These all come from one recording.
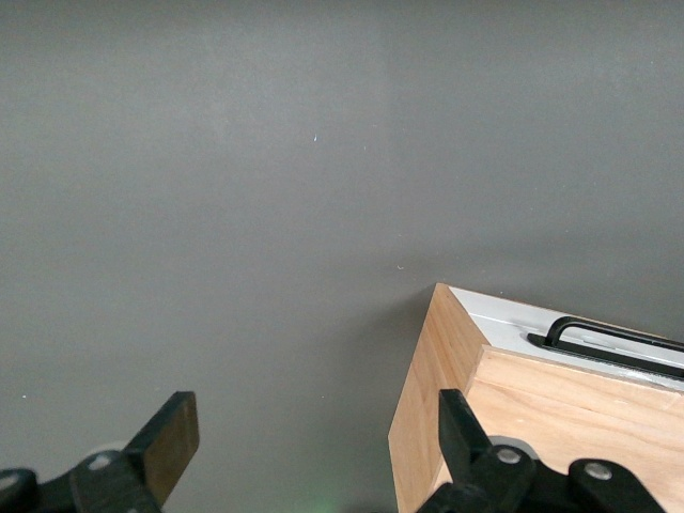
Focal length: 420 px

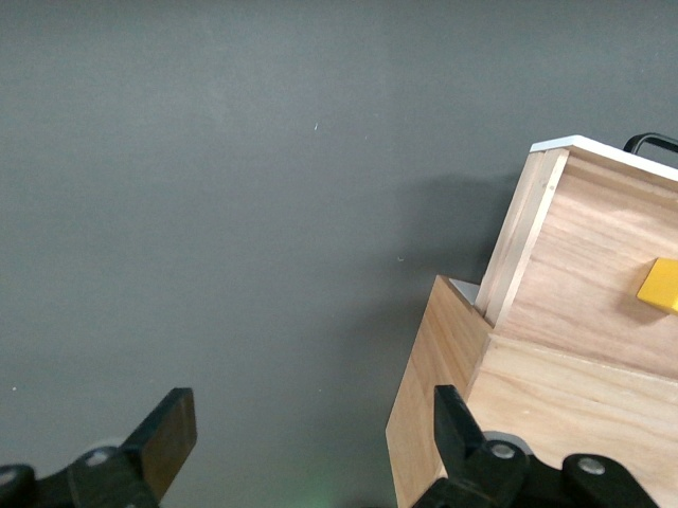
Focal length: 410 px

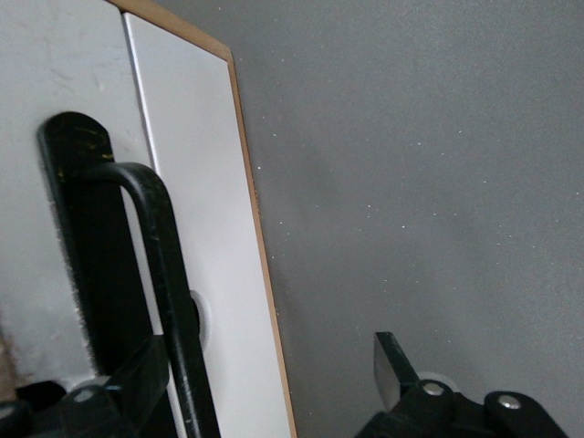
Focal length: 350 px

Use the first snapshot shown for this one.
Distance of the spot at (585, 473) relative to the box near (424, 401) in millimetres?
414 mm

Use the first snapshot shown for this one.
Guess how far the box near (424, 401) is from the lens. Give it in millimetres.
492 mm

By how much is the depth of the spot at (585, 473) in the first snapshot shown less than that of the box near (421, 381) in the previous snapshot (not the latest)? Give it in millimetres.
412 mm

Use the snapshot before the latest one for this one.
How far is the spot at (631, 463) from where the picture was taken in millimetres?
388 mm

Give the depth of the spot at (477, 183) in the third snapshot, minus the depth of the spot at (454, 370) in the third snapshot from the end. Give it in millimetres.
-182 mm

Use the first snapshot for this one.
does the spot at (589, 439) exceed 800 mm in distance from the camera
No

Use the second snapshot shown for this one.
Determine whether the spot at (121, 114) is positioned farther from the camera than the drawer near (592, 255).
Yes

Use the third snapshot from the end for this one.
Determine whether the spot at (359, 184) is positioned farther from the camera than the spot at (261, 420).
No

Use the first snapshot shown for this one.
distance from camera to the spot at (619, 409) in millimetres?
382 mm

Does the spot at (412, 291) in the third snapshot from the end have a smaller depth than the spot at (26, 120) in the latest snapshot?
No

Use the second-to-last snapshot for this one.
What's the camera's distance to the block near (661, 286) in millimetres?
425 mm

